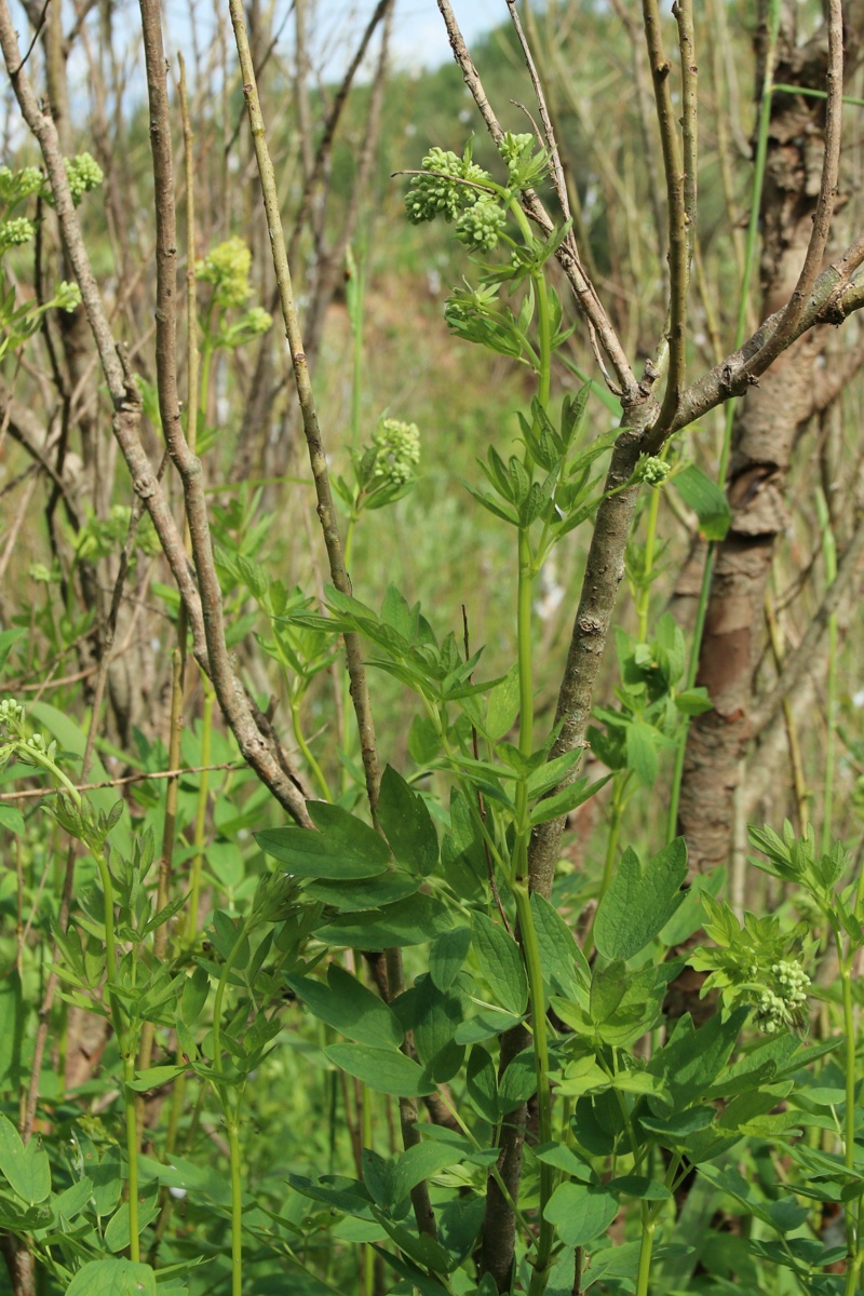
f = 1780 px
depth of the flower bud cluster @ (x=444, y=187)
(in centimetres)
approx. 103.8 centimetres
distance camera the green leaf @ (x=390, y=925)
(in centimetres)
approx. 107.4 centimetres
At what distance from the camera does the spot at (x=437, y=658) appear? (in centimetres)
approx. 101.4 centimetres
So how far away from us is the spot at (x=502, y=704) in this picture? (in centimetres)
approx. 108.5 centimetres
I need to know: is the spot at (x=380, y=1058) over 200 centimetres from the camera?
nope
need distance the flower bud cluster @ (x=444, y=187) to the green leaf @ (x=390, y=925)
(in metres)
approx. 0.439 metres
